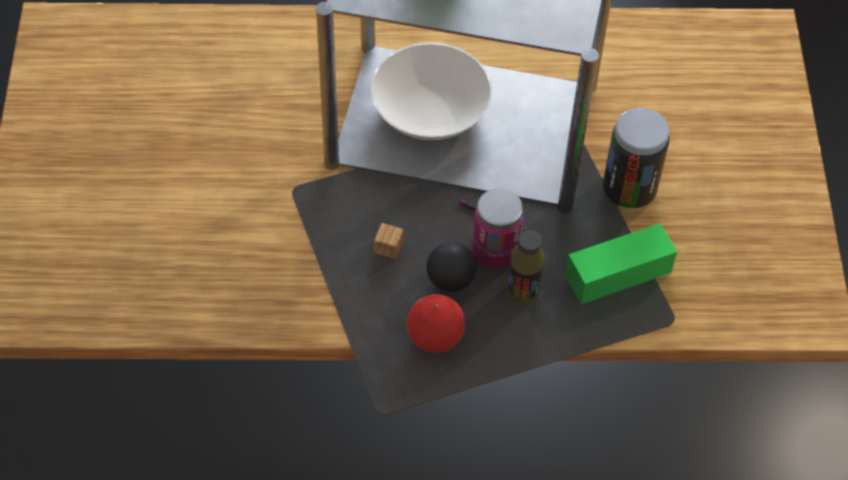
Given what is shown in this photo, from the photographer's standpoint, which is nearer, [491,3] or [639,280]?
[491,3]

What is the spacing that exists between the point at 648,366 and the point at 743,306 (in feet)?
3.25

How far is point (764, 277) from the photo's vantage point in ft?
6.91

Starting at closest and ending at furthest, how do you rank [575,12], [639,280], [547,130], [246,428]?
1. [575,12]
2. [639,280]
3. [547,130]
4. [246,428]

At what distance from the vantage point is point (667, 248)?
2067mm

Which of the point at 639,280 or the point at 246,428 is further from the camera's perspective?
the point at 246,428

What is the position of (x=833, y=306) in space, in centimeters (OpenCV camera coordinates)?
(54.8, 8.9, 208.3)

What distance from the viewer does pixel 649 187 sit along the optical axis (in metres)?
2.13

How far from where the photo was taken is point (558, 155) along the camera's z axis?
86.91 inches

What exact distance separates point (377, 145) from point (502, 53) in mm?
258

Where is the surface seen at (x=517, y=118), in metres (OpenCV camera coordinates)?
(0.135, -0.175, 2.244)

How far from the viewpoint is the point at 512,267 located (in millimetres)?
2020

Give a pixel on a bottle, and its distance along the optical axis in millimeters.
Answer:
(526, 268), 2000 millimeters

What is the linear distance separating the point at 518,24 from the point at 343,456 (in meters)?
1.24

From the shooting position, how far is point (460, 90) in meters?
2.26

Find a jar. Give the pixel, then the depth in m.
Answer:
(497, 227), 2.022 m

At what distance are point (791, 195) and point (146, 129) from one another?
3.013 feet

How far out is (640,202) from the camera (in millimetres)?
2149

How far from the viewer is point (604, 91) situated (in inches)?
89.94
